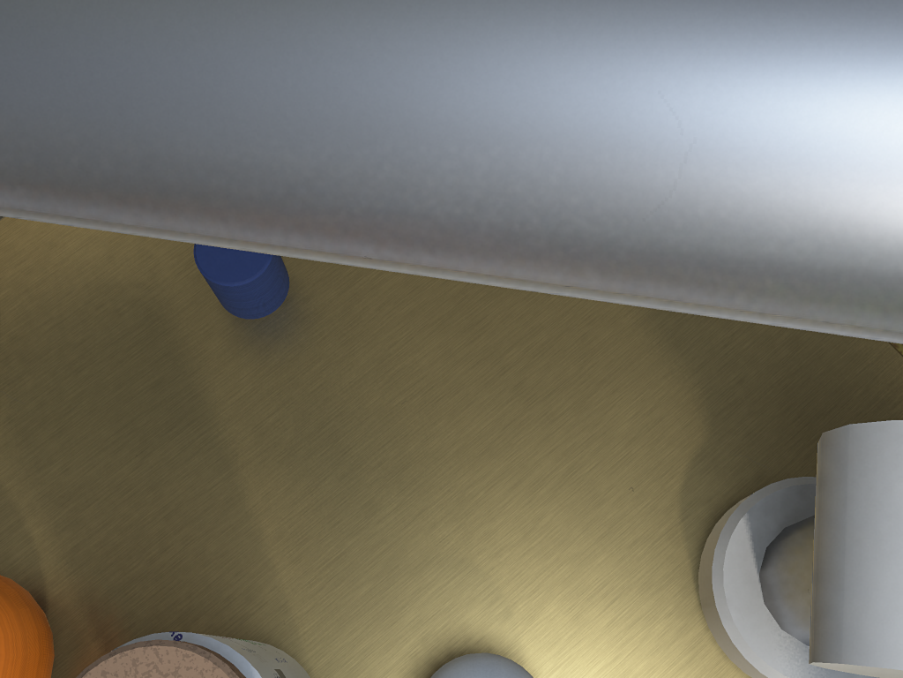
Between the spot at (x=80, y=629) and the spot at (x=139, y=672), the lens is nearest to the spot at (x=139, y=672).
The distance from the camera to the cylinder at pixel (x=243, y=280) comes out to 48 cm.
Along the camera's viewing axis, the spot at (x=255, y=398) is 51 cm out.
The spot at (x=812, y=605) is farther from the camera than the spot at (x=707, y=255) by 24 cm.
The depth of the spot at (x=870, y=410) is 51 cm.
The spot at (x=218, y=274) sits 48 cm from the camera.
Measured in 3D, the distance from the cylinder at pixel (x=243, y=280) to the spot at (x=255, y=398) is 7 cm.
